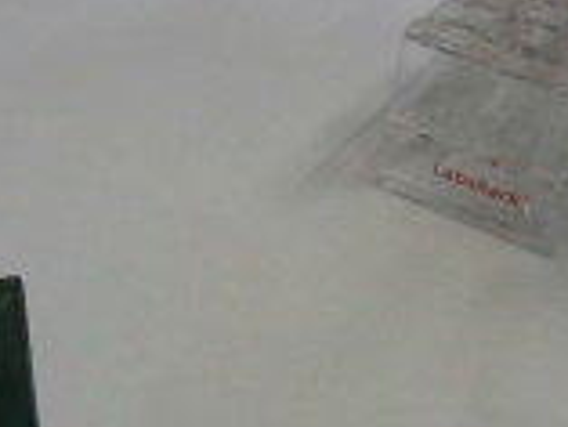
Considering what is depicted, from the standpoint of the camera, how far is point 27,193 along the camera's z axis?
31.4 cm

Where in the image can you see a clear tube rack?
(497, 150)

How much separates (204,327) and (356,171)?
11.0cm

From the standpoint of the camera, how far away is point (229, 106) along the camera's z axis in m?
0.374

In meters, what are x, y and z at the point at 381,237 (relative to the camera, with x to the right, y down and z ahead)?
(0.039, 0.010, 0.310)

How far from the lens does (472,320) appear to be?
277 millimetres

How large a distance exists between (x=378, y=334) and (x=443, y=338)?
0.023 meters

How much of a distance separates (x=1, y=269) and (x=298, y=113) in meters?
0.155

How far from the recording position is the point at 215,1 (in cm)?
45.5

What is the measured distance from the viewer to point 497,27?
299 mm

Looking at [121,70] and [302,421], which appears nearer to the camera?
[302,421]

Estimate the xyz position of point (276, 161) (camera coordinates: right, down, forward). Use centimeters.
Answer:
(-0.3, -2.2, 34.4)

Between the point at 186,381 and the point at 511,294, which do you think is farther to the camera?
the point at 511,294

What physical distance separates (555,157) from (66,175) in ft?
0.629

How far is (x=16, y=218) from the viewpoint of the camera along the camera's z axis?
30.3 centimetres

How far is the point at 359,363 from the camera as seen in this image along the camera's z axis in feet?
0.849

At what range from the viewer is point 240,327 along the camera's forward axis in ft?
0.879
